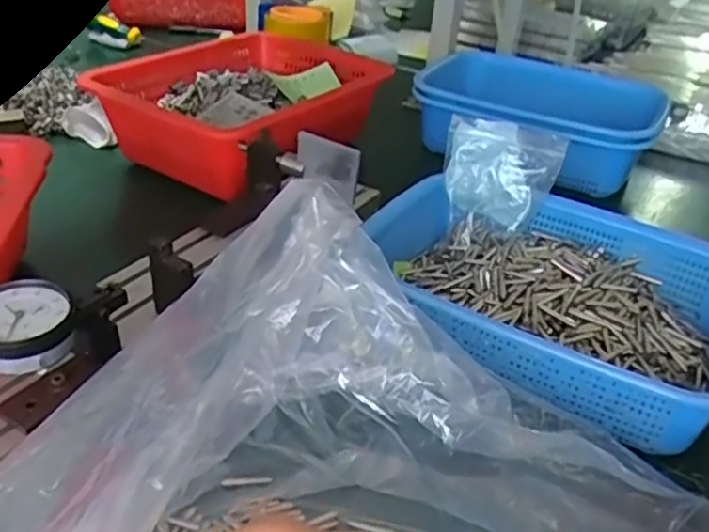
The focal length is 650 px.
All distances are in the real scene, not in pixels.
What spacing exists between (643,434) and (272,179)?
0.370 m

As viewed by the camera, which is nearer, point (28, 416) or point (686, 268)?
point (28, 416)

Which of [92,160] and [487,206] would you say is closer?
[487,206]

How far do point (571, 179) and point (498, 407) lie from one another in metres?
0.458

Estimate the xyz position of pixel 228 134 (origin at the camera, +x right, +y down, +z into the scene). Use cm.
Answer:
(-11.8, -12.4, 61.5)

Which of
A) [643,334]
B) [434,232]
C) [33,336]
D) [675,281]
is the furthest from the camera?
[434,232]

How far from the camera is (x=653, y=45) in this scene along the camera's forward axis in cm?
167.0

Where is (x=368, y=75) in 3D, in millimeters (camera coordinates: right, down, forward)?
(17, -241, 826)

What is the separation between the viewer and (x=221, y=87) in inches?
30.56

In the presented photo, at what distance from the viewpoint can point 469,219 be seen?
1.946 ft

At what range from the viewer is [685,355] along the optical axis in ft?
1.597

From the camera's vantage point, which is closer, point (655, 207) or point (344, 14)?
point (655, 207)

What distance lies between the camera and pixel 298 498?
37.3 cm

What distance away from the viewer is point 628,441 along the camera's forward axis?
42.0 cm

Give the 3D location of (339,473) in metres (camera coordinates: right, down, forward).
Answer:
(-0.008, 0.112, 0.353)

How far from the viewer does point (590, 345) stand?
1.526 ft

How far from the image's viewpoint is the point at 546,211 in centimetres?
57.9

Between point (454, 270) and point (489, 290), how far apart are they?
0.153 feet

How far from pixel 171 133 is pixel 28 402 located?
0.336m

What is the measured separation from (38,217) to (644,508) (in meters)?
0.706

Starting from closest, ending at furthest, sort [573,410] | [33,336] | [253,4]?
[33,336] < [573,410] < [253,4]

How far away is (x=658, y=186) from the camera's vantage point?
81.0 cm

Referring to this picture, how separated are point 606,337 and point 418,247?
19.7 cm
